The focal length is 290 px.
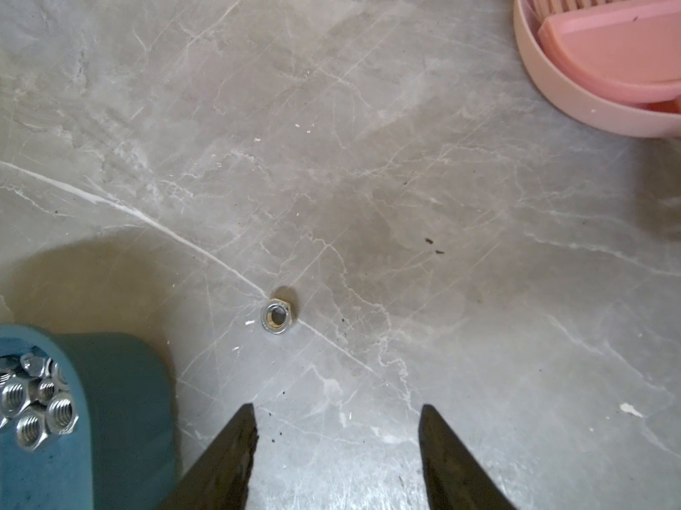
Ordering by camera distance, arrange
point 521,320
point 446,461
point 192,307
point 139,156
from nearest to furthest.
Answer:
point 446,461 → point 521,320 → point 192,307 → point 139,156

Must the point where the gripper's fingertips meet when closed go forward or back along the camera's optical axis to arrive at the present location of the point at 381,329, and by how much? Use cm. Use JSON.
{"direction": "forward", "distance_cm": 7.7}

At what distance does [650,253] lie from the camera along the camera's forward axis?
0.162m

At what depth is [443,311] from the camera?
17.0 cm

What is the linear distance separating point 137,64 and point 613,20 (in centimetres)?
31.3

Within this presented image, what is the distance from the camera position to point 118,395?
14.1cm

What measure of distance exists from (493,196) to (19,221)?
1.138ft

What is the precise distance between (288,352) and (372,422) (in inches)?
2.41

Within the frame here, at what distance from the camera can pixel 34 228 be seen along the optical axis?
0.699 feet

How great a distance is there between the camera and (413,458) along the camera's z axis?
16.2 centimetres

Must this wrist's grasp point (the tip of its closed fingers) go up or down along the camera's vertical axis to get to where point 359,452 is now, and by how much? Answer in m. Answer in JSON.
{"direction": "down", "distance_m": 0.055}

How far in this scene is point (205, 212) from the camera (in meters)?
0.197

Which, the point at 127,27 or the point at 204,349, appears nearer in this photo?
the point at 204,349

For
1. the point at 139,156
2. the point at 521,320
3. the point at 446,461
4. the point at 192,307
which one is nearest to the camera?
the point at 446,461

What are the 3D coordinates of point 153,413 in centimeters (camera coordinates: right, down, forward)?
(-10.7, 8.5, 16.0)

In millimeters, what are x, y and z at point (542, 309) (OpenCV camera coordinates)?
(112, 28, 164)

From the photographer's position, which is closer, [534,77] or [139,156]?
[534,77]

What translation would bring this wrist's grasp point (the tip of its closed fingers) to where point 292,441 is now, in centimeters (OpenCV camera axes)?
(-2.6, 5.3, 7.5)

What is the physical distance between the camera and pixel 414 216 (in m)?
0.179

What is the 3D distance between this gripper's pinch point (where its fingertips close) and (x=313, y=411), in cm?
8.5

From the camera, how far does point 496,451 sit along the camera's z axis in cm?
15.8

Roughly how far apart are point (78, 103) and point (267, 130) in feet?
0.543

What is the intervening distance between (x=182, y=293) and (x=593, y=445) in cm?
25.0

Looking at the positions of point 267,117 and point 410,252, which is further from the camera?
point 267,117

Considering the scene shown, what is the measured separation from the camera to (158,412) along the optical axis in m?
0.164

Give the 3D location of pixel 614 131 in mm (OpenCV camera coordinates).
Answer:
(149, -63, 163)

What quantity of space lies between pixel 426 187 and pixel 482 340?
0.293ft
